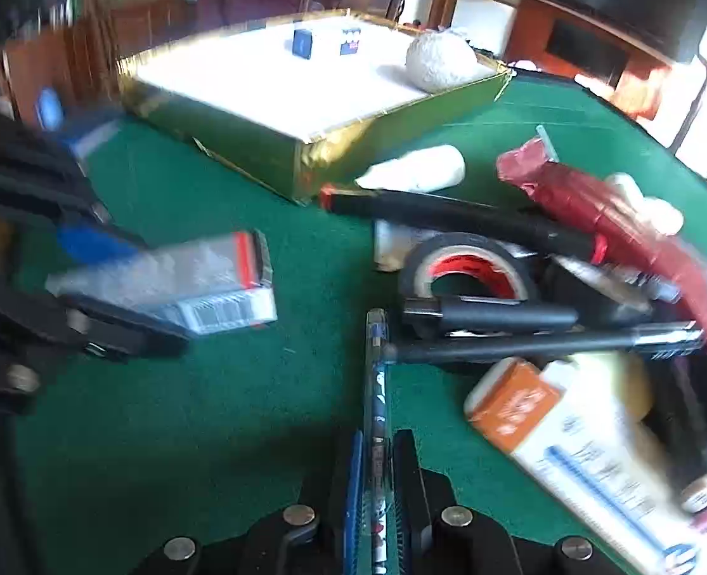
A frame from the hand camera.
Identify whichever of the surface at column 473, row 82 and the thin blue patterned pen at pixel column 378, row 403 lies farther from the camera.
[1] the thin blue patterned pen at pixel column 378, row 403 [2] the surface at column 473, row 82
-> 2
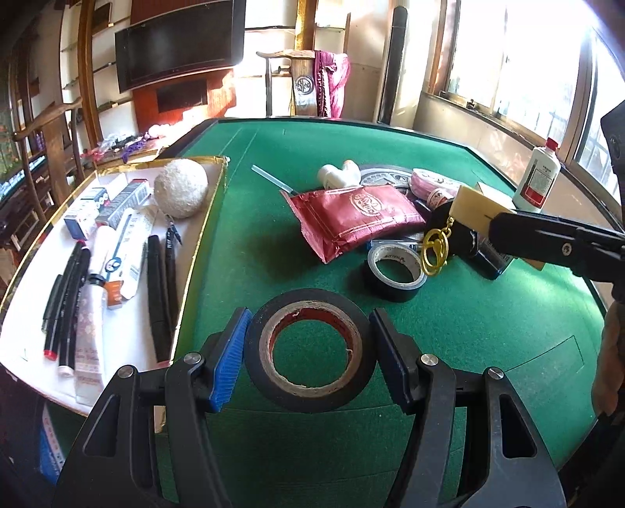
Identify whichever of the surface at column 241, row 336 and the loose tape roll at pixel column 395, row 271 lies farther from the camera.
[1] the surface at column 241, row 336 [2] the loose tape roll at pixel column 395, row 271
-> 2
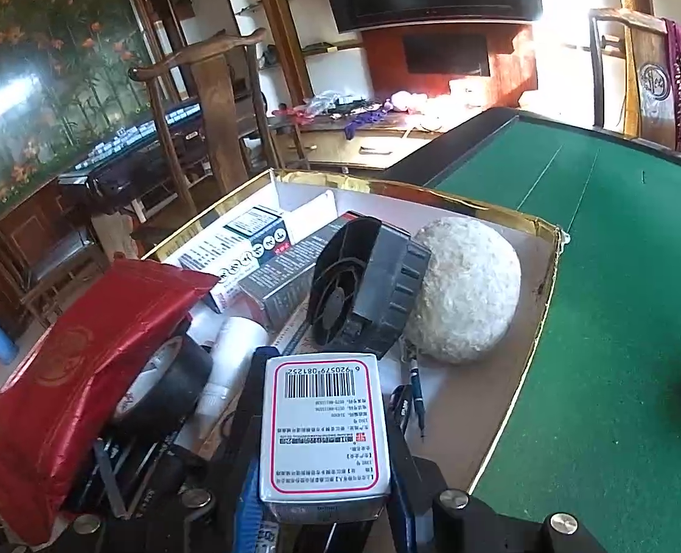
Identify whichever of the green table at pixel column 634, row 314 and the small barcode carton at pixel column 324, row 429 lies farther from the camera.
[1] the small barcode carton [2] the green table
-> 2
